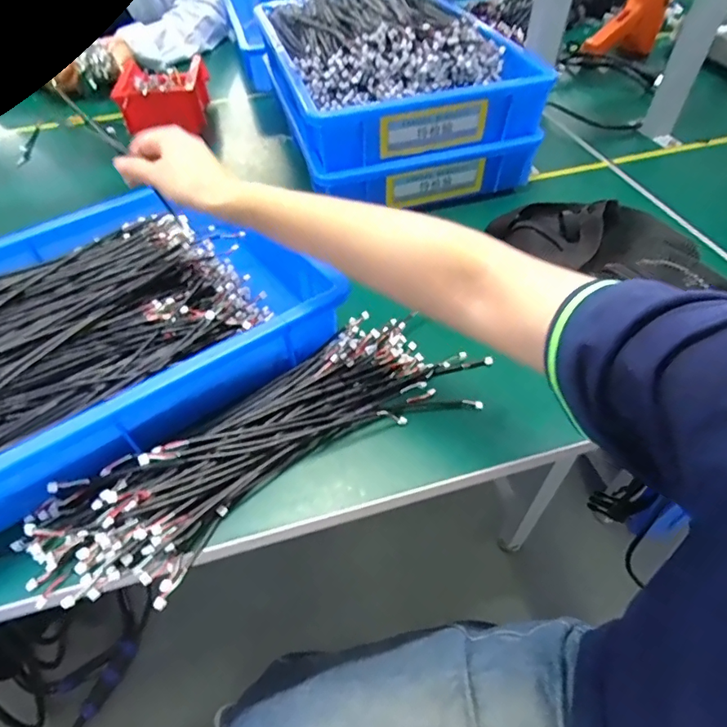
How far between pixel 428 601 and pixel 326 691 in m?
0.781

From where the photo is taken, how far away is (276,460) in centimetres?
38.6

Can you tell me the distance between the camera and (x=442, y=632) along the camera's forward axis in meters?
0.516

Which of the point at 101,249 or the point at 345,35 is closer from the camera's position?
the point at 101,249

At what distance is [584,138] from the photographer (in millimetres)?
700

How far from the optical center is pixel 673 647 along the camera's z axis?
0.288 metres

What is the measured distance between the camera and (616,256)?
18.29 inches

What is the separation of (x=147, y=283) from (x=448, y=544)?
0.998 meters

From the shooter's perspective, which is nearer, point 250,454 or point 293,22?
point 250,454

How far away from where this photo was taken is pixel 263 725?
487mm

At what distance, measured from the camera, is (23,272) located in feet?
1.612

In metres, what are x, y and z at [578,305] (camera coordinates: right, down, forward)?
(0.115, -0.031, 0.256)

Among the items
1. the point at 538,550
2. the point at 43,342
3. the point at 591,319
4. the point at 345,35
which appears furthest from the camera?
the point at 538,550

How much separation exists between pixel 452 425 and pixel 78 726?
3.095 feet

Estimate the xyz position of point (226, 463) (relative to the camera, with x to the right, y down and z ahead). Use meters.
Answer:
(-0.107, 0.078, 0.375)

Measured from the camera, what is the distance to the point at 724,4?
2.220 feet

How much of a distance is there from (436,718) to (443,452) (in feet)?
0.846

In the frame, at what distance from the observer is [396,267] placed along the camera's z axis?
34.2cm

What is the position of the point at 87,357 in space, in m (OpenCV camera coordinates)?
(-0.241, -0.005, 0.420)

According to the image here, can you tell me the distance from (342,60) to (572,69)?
21.71 inches

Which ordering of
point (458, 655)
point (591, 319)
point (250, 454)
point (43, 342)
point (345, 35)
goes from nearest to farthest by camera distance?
point (591, 319), point (250, 454), point (43, 342), point (458, 655), point (345, 35)

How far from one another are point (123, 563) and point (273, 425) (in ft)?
0.462

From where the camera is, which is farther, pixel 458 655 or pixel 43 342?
pixel 458 655
